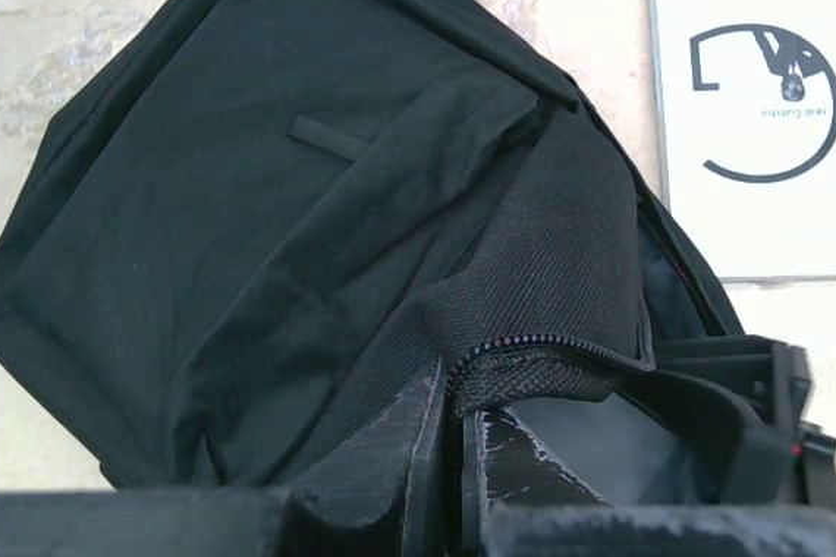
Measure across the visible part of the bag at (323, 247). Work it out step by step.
True size ~ 33.4 cm
Edge pixels: (69, 430), (565, 74)
Apparent size = sqrt((565 - 69)**2 + (430 - 74)**2) = 611 px
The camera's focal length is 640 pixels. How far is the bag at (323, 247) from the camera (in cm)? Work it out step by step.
Distance = focal length * true size / apparent size = 640 * 33.4 / 611 = 35.0 cm
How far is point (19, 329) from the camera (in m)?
0.348
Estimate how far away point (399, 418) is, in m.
0.102
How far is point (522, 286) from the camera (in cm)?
14.2
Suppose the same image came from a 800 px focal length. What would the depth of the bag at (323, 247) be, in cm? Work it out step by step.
Distance = focal length * true size / apparent size = 800 * 33.4 / 611 = 43.7 cm
